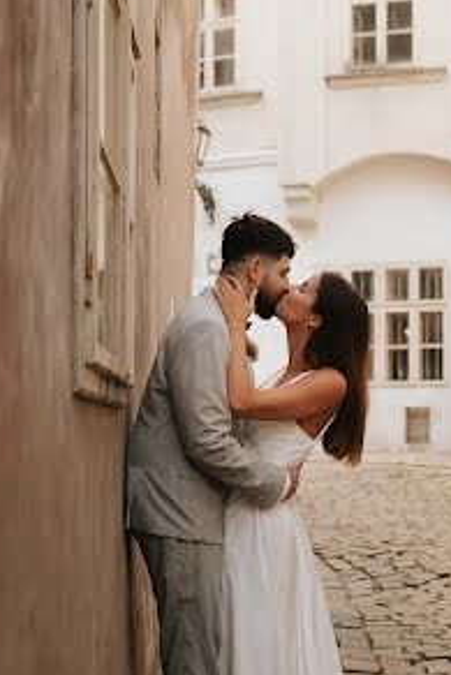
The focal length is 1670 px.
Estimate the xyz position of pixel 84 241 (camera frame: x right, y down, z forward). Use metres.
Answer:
(-0.28, -0.19, 3.34)

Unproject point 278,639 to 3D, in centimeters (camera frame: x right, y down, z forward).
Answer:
(15, 84, 475)

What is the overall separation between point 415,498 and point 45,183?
12731 mm

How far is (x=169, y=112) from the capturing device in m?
8.05

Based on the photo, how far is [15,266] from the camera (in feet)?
8.26

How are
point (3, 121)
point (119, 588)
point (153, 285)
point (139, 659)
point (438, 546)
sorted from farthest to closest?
point (438, 546) > point (153, 285) > point (139, 659) > point (119, 588) > point (3, 121)

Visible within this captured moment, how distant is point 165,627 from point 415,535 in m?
7.85

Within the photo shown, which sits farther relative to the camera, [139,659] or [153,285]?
[153,285]

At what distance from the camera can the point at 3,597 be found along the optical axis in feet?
7.98

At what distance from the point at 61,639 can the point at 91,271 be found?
0.77 meters

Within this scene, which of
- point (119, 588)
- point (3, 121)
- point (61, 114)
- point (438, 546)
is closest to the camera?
point (3, 121)

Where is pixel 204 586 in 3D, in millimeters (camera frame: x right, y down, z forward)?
(-57, 696, 4763)

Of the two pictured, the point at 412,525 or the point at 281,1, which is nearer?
the point at 412,525

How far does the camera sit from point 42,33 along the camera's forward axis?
2.85 meters

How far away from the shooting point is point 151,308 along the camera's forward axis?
21.9 feet

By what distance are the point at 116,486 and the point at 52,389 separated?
156 centimetres

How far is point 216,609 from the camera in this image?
4769 millimetres

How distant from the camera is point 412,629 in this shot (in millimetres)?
8620

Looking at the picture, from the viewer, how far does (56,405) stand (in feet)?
10.1

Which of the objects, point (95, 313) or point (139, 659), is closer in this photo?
point (95, 313)

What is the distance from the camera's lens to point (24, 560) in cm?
266

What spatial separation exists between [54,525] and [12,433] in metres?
0.57

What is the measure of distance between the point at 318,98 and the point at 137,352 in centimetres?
1701
